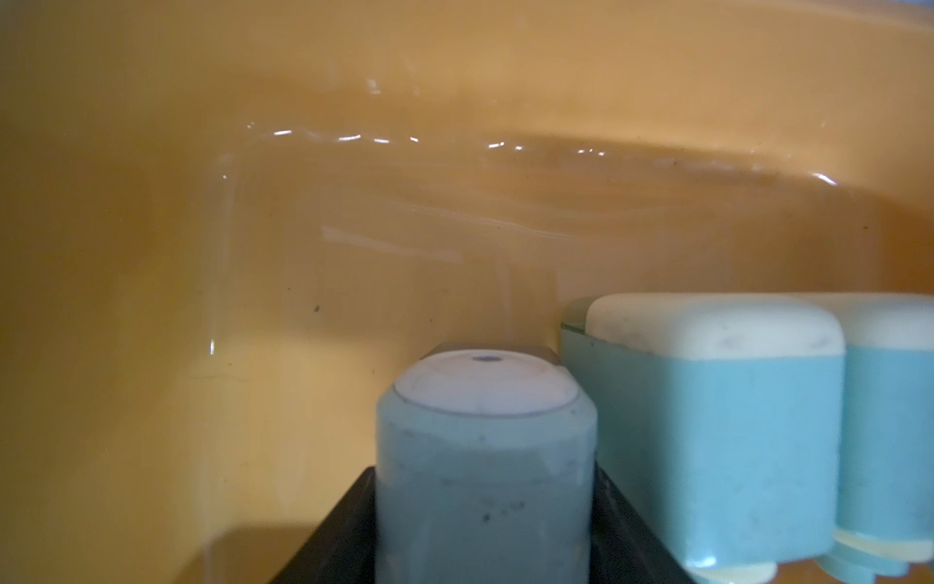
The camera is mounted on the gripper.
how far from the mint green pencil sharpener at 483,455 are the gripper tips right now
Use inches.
Approx. 1.5 in
